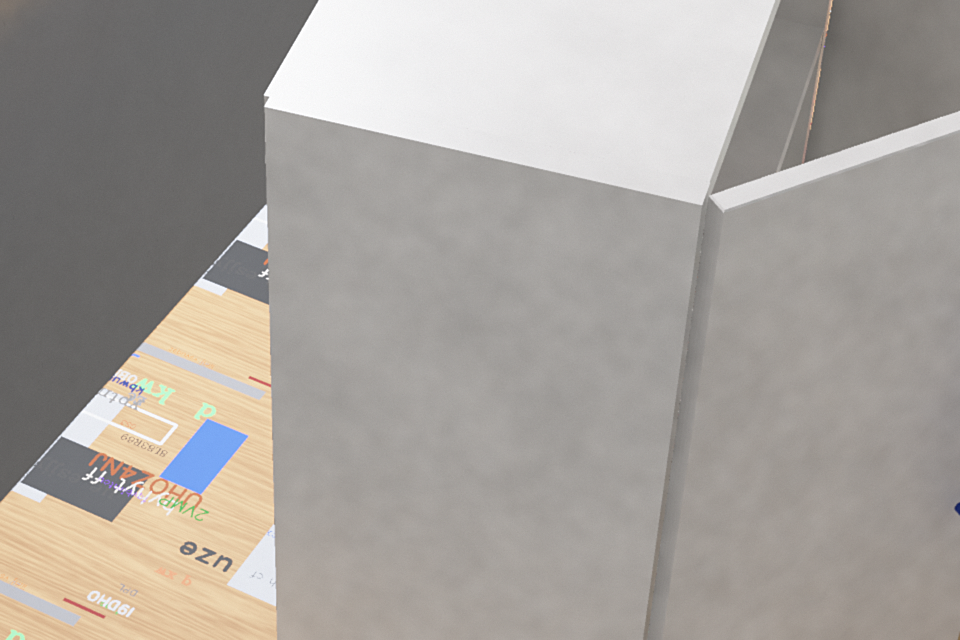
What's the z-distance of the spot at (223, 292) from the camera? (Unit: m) 1.88 m
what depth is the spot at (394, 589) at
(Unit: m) 1.49 m
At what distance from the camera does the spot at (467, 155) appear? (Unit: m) 1.24 m
